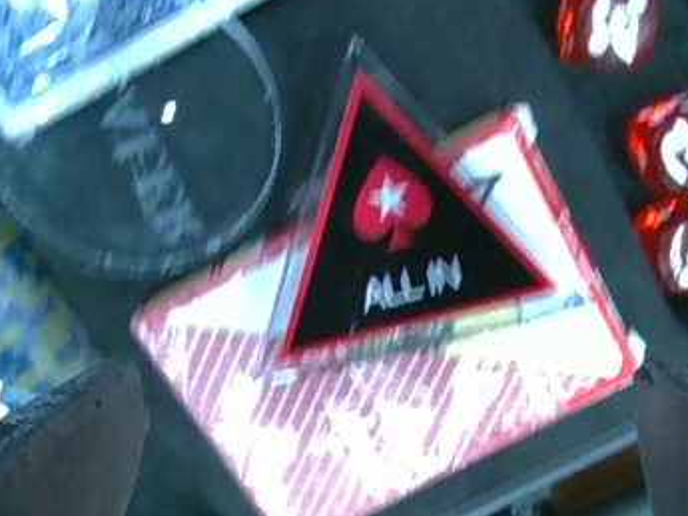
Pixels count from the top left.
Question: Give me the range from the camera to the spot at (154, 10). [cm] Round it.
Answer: Around 16 cm.

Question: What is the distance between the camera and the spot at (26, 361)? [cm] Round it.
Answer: Around 18 cm.

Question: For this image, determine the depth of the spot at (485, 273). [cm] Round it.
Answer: Around 17 cm.

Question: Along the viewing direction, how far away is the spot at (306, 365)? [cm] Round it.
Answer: Around 18 cm.

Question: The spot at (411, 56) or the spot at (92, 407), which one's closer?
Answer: The spot at (92, 407).

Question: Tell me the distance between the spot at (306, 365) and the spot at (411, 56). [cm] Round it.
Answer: Around 7 cm.

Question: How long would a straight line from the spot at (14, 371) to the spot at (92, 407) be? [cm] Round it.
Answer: Around 6 cm.

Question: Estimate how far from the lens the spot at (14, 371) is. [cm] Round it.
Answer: Around 18 cm.

